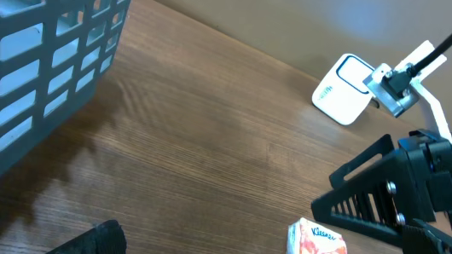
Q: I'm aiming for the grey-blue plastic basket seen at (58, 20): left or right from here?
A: Left
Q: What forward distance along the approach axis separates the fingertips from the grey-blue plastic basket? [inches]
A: 3.6 in
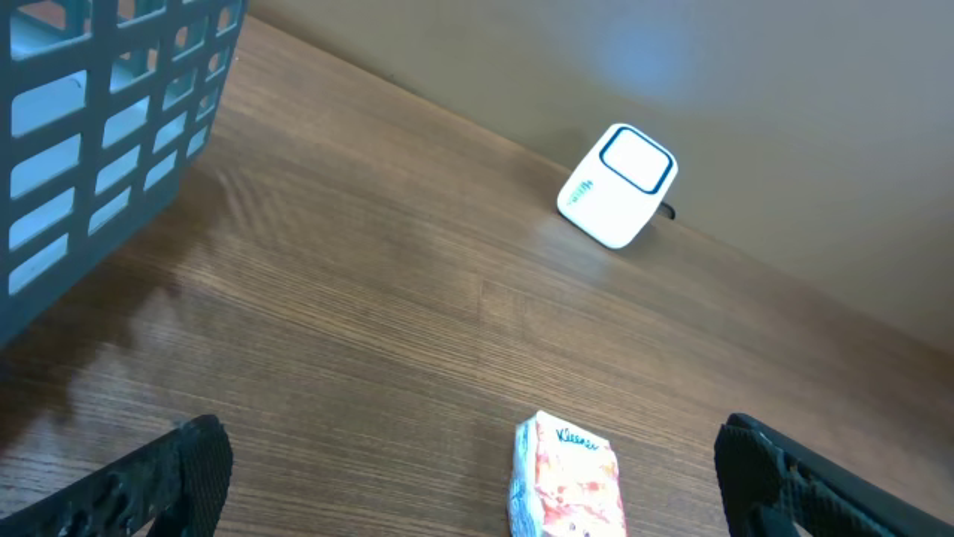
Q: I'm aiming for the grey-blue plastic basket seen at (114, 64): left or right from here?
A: Left
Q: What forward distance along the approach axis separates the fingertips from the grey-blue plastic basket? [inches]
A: 3.7 in
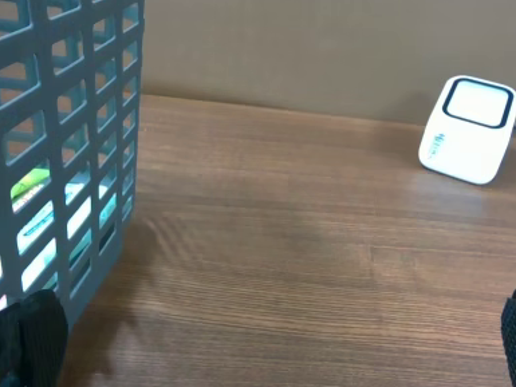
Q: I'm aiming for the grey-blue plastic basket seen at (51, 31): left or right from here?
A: Left
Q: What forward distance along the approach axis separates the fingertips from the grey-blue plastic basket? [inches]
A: 4.1 in
